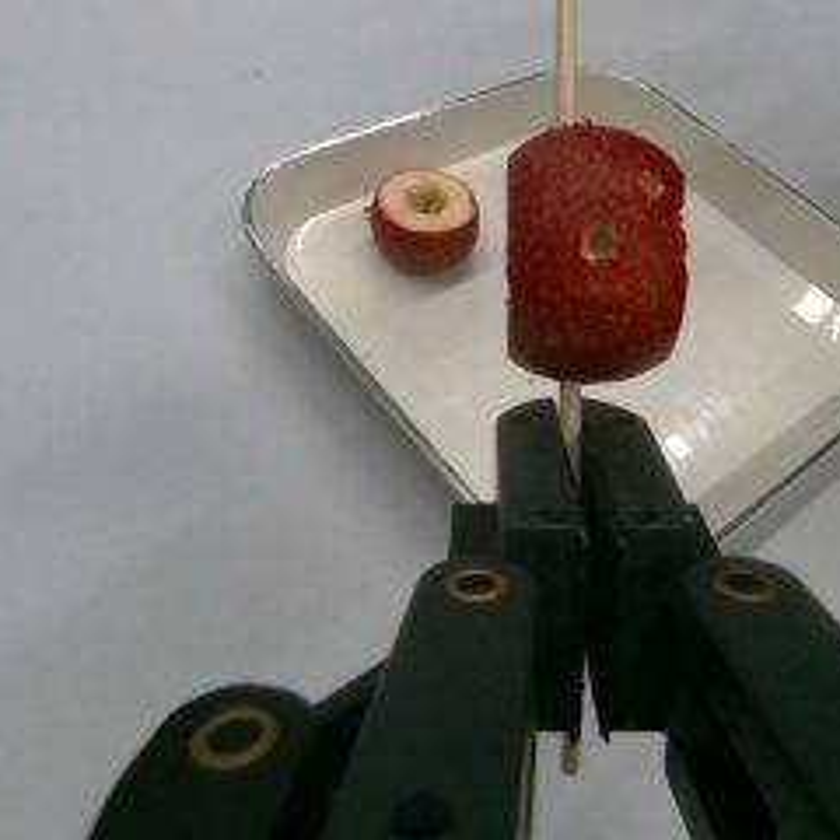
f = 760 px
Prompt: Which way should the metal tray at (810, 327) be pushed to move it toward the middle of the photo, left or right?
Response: left

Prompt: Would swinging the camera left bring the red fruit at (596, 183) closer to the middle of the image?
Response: no

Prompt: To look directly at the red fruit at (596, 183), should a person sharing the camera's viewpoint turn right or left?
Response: right

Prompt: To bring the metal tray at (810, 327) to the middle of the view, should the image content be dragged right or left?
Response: left

